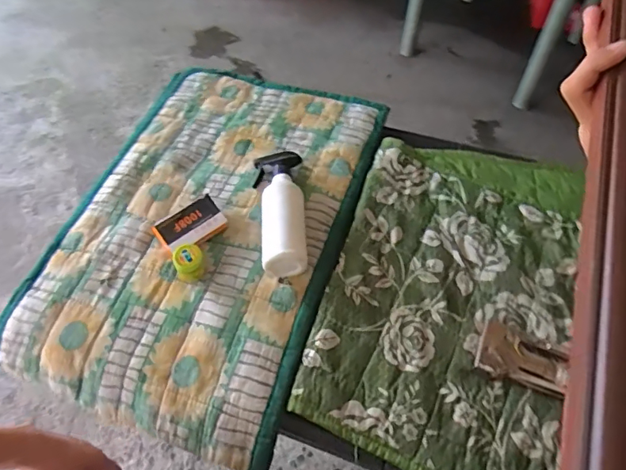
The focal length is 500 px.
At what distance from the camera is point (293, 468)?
1319 mm

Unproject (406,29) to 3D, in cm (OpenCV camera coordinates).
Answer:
(39.3, -87.9, 212.6)

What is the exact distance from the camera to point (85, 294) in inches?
29.74

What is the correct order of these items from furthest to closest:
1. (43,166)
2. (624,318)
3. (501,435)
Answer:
(43,166), (501,435), (624,318)

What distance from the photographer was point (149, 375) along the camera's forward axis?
70.4 cm

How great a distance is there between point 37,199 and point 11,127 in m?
0.443

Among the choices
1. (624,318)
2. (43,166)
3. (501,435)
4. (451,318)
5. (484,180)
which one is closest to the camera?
(624,318)

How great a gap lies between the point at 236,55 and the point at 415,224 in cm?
175.4

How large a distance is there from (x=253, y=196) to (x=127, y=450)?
88.3 cm

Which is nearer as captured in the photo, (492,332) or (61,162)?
(492,332)

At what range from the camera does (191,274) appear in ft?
2.446

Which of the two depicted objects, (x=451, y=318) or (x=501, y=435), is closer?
(x=501, y=435)

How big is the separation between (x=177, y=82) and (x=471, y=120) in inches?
54.93

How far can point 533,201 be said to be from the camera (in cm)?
87.7

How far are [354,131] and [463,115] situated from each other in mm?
1273

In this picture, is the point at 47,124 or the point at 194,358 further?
the point at 47,124

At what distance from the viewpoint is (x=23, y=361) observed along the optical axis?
2.412 ft

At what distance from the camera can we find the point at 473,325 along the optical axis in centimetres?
75.0

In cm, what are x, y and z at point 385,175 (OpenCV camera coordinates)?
(12.7, -10.7, 89.6)

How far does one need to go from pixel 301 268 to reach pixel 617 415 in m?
0.542

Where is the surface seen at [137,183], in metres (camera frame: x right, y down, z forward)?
(-0.319, -0.093, 0.880)

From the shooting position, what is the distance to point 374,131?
37.63 inches

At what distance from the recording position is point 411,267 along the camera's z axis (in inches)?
31.53
